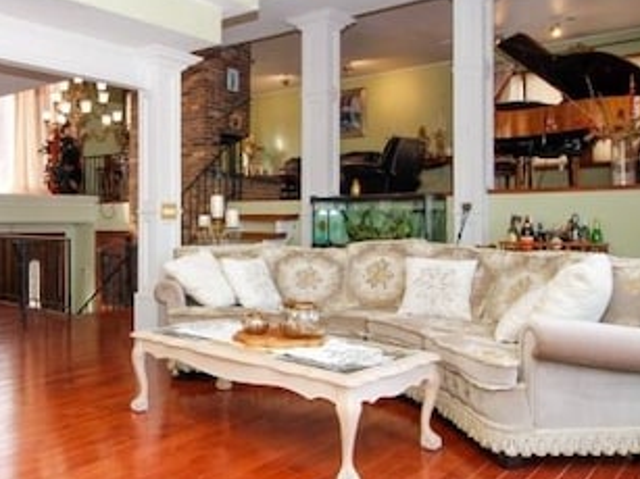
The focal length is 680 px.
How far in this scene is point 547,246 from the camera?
6.00m

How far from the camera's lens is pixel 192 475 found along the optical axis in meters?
2.79

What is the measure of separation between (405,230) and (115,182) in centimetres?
580

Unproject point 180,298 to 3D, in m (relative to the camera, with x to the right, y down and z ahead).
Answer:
(-1.00, 0.42, 4.70)

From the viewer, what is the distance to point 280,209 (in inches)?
318

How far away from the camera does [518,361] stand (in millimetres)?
3208

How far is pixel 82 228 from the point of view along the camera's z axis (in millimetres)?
10252

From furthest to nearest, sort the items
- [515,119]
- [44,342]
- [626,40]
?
[626,40], [515,119], [44,342]

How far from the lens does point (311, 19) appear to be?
723 cm

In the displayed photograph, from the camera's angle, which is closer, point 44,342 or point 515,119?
point 44,342

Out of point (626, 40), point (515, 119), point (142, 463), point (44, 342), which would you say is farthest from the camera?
point (626, 40)

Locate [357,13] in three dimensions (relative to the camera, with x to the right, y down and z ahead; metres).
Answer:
(0.37, -2.41, 7.30)

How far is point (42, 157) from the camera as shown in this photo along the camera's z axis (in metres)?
10.6

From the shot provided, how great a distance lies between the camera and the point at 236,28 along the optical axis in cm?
769

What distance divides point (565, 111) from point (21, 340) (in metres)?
6.04

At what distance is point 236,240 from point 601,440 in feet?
17.7

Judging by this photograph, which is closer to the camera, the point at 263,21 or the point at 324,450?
the point at 324,450

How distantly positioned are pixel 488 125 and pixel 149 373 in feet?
13.0

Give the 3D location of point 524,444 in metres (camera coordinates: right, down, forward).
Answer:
(0.85, 0.88, 3.15)

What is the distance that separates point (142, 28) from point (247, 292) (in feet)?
7.60

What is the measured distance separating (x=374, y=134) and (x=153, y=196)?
6.69 meters

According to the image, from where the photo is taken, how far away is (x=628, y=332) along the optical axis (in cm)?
318

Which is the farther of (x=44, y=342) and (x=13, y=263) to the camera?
(x=13, y=263)
